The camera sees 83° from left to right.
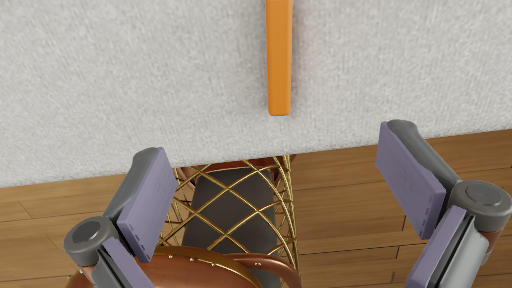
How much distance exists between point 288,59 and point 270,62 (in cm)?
1.6

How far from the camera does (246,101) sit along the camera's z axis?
30.1cm

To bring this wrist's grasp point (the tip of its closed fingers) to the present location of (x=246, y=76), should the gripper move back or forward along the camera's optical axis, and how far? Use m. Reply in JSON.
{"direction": "forward", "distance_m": 0.150}

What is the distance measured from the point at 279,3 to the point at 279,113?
98 mm

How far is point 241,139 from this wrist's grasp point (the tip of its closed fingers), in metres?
0.19

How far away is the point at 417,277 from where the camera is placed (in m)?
0.07

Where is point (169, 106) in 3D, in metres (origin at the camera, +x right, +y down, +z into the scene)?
(-0.091, -0.039, 0.304)

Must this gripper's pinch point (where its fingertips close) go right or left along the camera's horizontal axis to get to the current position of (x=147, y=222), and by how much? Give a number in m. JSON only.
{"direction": "left", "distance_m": 0.049}

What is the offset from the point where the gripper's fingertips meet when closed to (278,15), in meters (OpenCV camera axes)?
(0.011, -0.109, 0.098)

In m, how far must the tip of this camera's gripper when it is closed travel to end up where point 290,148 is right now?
0.20

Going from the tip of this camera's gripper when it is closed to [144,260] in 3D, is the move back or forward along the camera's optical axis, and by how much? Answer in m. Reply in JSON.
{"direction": "back", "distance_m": 0.027}

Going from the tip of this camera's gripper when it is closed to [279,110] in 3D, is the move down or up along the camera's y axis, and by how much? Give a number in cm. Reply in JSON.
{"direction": "up", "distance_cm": 3.8}

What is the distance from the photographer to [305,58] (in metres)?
0.28

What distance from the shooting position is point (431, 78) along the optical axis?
28.9 centimetres

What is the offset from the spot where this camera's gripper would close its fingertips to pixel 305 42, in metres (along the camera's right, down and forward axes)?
(0.038, -0.099, 0.132)

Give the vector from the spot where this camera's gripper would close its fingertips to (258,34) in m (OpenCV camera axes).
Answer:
(-0.005, -0.105, 0.128)

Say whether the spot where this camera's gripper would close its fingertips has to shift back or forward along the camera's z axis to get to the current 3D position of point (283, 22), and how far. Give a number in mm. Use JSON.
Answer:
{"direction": "forward", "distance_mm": 101}

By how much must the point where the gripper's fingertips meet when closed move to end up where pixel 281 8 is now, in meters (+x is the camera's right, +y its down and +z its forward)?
(0.013, -0.113, 0.096)

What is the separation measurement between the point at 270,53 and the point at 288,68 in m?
0.02

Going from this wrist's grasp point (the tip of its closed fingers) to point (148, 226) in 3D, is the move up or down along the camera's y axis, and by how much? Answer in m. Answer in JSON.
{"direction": "down", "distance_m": 0.027}
